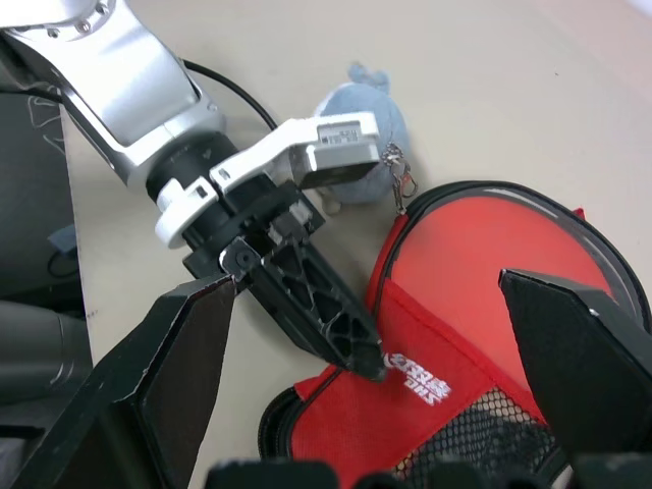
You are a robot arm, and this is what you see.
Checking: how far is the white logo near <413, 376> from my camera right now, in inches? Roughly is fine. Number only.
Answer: 8
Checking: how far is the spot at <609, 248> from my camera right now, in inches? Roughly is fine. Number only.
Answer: 11
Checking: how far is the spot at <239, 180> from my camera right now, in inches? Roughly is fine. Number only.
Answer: 7
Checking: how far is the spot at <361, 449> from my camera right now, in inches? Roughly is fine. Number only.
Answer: 7
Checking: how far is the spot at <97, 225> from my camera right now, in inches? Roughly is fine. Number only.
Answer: 10
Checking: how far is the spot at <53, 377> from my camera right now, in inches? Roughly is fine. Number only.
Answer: 16
